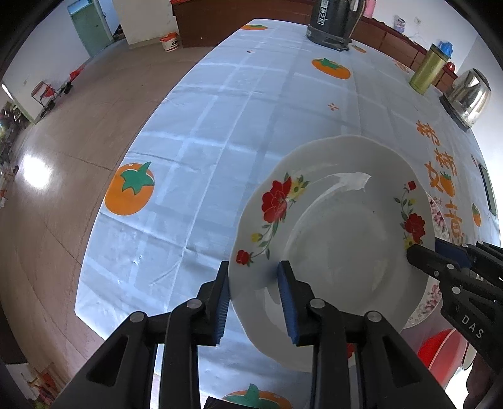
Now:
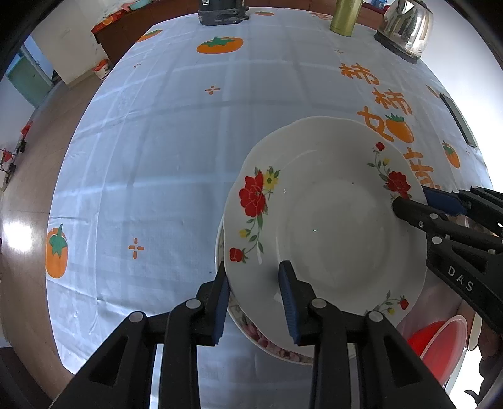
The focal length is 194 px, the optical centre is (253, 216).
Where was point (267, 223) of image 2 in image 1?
moved
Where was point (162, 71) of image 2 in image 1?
[283, 69]
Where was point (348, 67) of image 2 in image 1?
[422, 125]
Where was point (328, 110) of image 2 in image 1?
[408, 156]
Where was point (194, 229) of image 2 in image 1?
hidden
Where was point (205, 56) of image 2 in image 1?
[320, 73]
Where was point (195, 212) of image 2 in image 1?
hidden
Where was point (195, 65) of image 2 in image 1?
[314, 78]
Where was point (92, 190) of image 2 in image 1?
[207, 143]
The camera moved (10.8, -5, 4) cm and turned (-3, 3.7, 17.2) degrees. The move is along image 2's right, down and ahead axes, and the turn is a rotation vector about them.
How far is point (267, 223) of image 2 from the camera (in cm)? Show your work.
In image 1: it moved, so can't triangulate
Depth by eye ≈ 12.4 cm
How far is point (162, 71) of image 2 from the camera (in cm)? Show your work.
In image 1: (283, 69)
Lens distortion: too large to triangulate
Depth by eye ≈ 23.8 cm
